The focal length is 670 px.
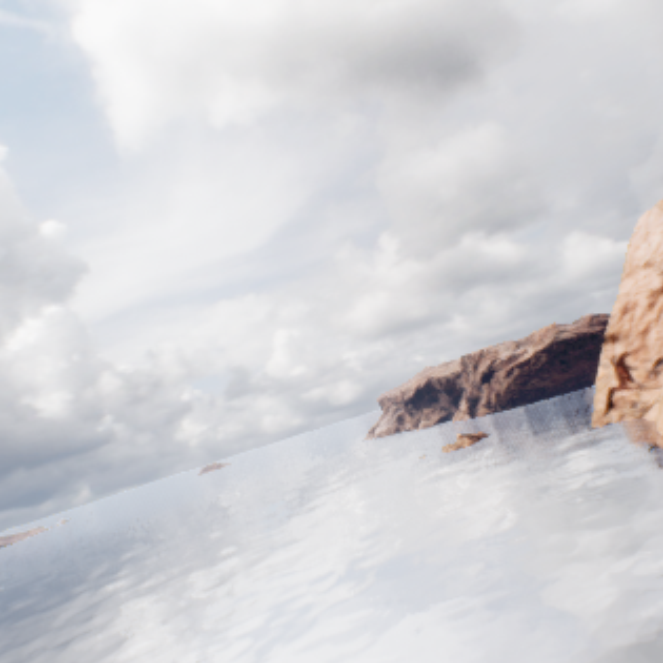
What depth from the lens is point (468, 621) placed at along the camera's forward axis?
36178mm

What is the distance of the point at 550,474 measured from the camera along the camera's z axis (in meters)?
67.6

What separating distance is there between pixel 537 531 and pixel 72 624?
5067cm

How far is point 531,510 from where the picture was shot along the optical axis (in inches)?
2192

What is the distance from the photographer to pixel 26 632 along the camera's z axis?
2955 inches

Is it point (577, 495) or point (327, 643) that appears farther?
point (577, 495)

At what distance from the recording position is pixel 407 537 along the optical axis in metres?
60.6

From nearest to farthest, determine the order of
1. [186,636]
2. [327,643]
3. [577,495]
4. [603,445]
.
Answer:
[327,643] → [186,636] → [577,495] → [603,445]

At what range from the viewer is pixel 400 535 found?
62.3m

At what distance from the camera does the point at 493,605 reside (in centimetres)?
3743

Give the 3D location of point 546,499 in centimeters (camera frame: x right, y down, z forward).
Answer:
(1883, 1490, 5745)

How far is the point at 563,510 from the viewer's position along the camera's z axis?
172 feet

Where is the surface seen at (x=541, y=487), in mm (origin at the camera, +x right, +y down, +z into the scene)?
(20302, 15165, 63220)

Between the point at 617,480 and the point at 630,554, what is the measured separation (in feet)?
63.5

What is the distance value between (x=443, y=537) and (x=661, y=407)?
3156 centimetres

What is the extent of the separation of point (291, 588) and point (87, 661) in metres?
17.1

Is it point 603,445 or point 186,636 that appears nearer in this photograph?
point 186,636

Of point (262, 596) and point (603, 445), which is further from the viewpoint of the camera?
point (603, 445)

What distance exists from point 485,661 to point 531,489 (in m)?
35.2

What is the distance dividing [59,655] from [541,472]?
49164 millimetres

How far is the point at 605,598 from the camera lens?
109 ft

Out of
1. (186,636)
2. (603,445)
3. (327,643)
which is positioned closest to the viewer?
(327,643)

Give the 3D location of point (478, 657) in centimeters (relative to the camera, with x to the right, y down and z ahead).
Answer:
(711, 1574, 3142)
